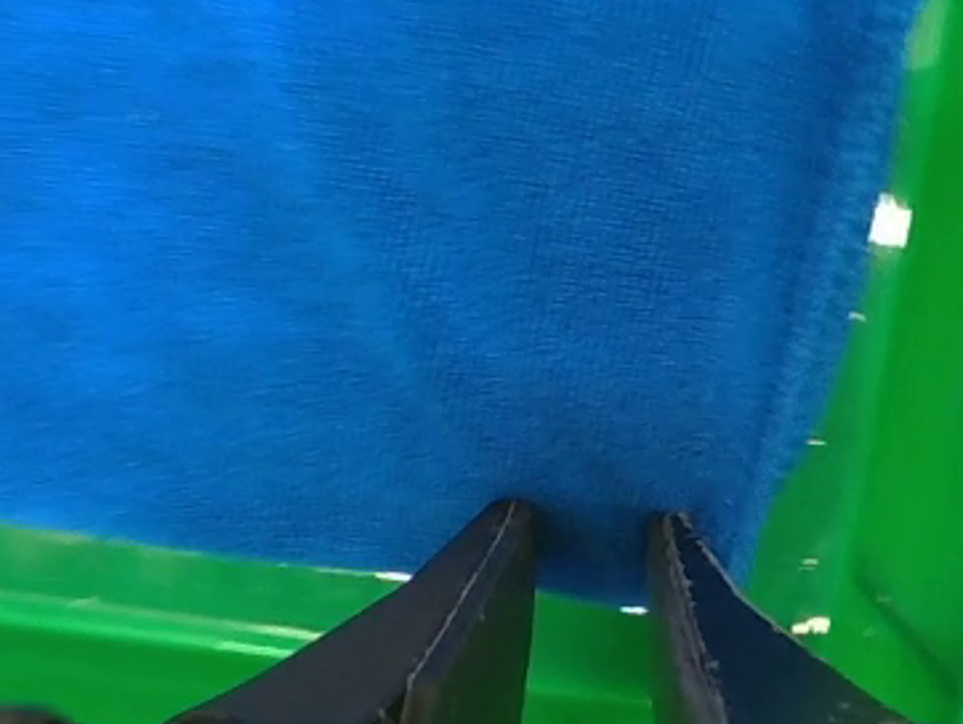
(1) On which side, left or right, of the fingers is the blue towel at (304, 161)?
Solution: Left
(2) State the distance between the gripper fingertips and the green tray at (913, 549). Roughly is fine. Don't use digits.
Solution: Five centimetres
(3) How far in front of the end effector tip, along its axis, is the blue towel at (304, 161)? Roughly is fine. Don't use digits.
Solution: Three centimetres
